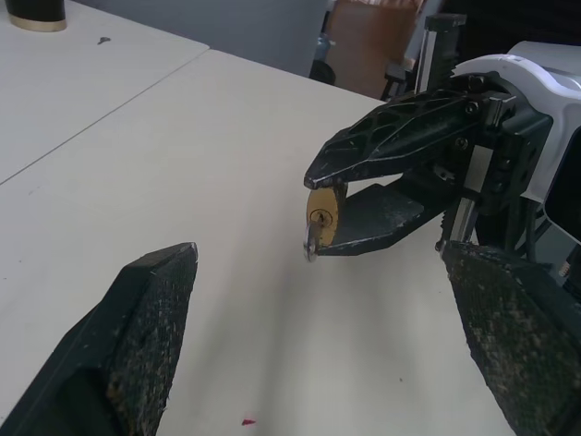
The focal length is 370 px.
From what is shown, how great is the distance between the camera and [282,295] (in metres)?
0.246

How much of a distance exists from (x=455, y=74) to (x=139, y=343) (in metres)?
0.154

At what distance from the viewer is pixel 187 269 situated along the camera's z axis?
0.312 ft

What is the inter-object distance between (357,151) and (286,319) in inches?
5.96

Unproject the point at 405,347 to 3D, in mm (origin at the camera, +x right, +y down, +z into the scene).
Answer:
(75, 86, 238)

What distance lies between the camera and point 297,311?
0.240m

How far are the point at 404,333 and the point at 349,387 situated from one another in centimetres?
6.1

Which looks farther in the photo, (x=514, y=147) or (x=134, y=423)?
(x=514, y=147)

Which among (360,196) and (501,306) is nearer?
(501,306)

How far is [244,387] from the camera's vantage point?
19.4 centimetres

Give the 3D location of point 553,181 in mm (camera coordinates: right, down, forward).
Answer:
(96, -13, 132)

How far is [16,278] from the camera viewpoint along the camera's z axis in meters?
0.208

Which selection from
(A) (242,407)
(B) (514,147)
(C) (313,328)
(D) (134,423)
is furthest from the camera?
(C) (313,328)

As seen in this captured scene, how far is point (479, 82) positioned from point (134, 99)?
0.376m

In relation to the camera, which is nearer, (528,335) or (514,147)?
(528,335)

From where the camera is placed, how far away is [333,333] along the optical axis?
0.766 ft

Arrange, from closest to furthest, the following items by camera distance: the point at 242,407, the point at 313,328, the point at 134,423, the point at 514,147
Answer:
the point at 134,423 < the point at 514,147 < the point at 242,407 < the point at 313,328

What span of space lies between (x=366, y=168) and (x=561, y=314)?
0.205 feet

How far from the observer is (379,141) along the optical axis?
113mm

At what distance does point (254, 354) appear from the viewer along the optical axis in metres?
0.210

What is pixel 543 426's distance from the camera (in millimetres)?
64

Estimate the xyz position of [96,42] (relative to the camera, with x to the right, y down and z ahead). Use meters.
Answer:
(-0.277, -0.251, 0.513)
